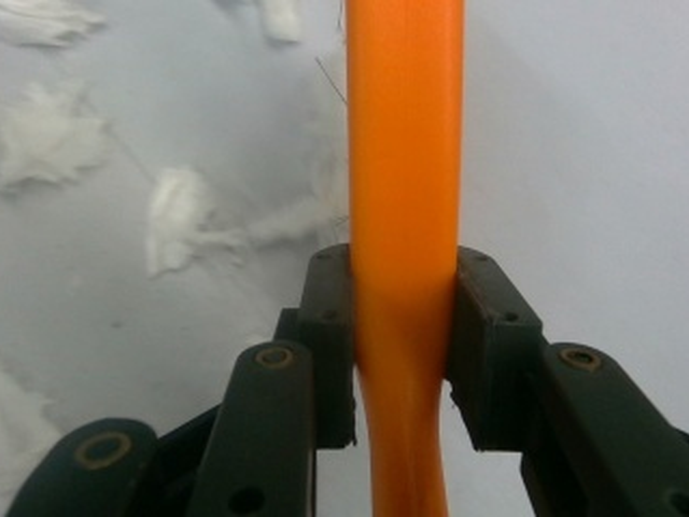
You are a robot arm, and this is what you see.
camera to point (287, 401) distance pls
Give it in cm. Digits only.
6.3
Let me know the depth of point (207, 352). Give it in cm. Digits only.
18.8
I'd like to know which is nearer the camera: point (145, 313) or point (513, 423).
point (513, 423)
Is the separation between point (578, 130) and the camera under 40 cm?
Yes
